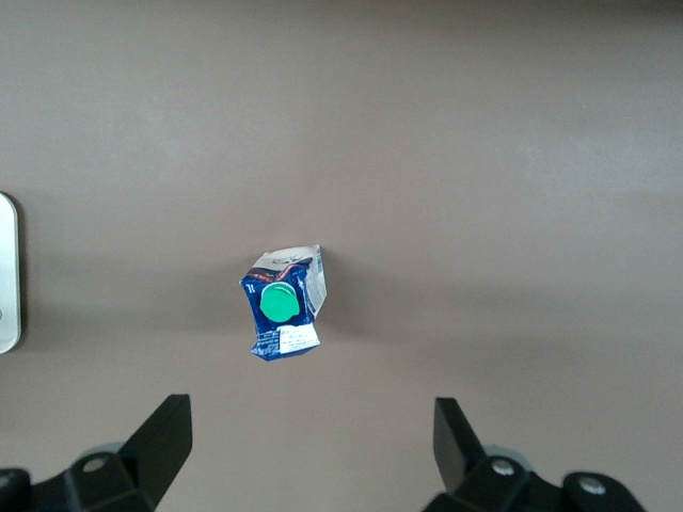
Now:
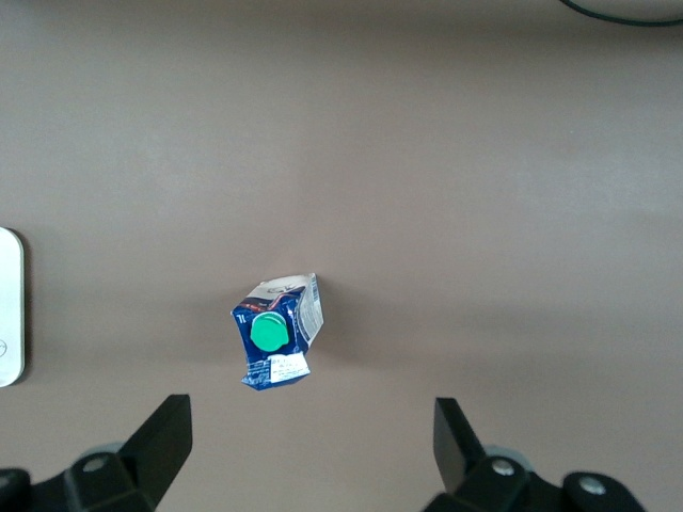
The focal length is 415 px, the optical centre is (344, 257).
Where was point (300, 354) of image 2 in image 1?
[310, 325]
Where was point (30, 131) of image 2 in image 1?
[21, 89]
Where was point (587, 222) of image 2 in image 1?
[594, 200]
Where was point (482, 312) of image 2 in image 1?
[486, 287]
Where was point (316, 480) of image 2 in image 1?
[316, 449]
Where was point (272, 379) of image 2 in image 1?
[281, 349]
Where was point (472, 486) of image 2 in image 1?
on the gripper
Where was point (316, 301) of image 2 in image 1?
[320, 273]
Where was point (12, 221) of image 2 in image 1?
[4, 184]
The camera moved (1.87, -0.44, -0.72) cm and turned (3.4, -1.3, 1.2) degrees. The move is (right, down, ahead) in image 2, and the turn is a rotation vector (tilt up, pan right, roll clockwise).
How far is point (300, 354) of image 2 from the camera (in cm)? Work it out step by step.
Same point in image 1: (310, 325)
Lens distortion: small
Corrected for the turn = (310, 325) rotated by (-3.4, 1.3, -1.2) degrees = (321, 351)
Disparity in x = 321 - 300 = 21 px
Pixels from centre = 321 - 344 = -23 px
Depth = (focal length · move right - pixels from centre · move ahead) / disparity = (415 · 1.87 - (-23) · (-0.72)) / 21 = (776.05 - 16.56) / 21 = 759.49 / 21 = 36.2 cm
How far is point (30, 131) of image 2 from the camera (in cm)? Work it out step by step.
Same point in image 1: (21, 89)
Lens distortion: small
Corrected for the turn = (21, 89) rotated by (-3.4, 1.3, -1.2) degrees = (39, 126)
Disparity in x = 39 - 30 = 9 px, too small to triangulate
Depth ≈ 53.9 cm
